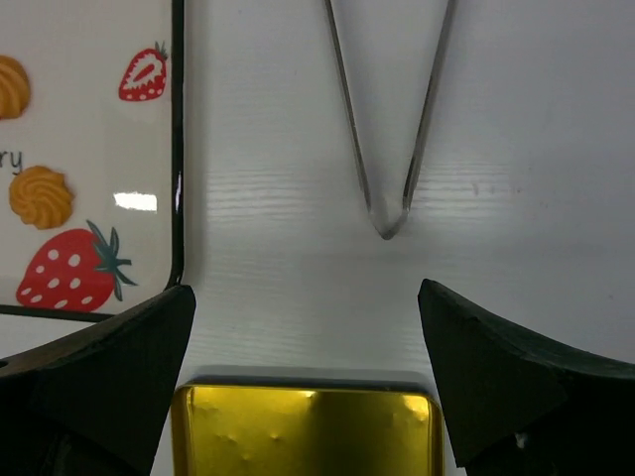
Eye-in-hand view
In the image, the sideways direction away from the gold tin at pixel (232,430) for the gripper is right.
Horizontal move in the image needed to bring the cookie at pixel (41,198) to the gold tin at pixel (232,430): right.
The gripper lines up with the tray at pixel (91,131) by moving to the left.
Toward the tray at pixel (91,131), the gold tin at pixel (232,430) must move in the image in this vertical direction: up.
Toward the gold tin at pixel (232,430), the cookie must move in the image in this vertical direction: down.
